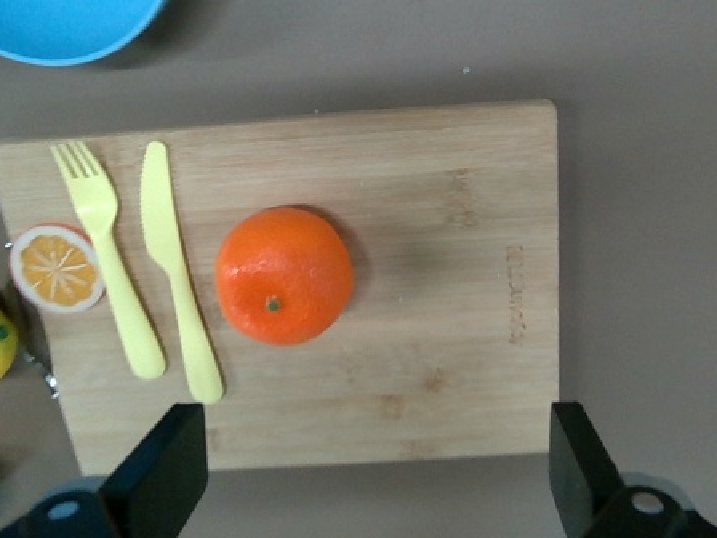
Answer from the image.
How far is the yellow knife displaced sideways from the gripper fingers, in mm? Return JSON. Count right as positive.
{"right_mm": -134}
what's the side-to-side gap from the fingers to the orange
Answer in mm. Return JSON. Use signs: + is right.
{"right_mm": -58}
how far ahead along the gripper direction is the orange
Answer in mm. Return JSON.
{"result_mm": 156}
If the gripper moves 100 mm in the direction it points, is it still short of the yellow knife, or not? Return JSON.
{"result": true}
